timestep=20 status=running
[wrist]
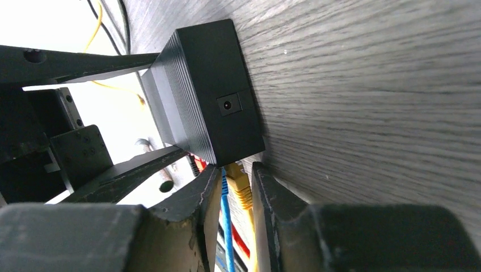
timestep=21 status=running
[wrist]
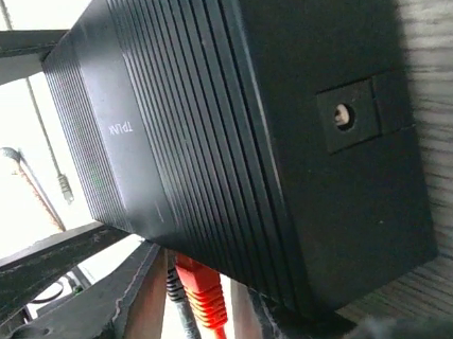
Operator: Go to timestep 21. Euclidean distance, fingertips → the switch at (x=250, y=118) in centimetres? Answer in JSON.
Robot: {"estimate_cm": 8.6}
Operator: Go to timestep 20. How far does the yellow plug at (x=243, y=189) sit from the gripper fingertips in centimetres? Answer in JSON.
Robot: {"estimate_cm": 1.6}
